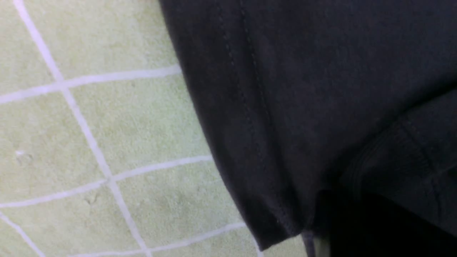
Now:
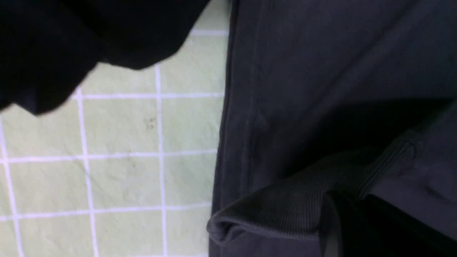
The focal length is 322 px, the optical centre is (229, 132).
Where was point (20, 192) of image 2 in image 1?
out of view
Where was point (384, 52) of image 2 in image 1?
out of view
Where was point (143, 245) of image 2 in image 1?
out of view
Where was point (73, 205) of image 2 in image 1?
out of view
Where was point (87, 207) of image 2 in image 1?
out of view
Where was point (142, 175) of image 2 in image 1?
out of view
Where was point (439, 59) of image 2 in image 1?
out of view
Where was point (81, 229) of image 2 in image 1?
out of view
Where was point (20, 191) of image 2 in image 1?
out of view
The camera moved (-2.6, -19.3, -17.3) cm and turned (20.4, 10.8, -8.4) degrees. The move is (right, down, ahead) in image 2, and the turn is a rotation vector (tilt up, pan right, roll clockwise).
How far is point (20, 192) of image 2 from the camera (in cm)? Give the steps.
In image 1: out of view, so can't triangulate
Depth by eye: about 20.7 cm
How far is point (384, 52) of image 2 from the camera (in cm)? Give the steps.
In image 1: out of view, so can't triangulate
Depth by eye: about 21.0 cm
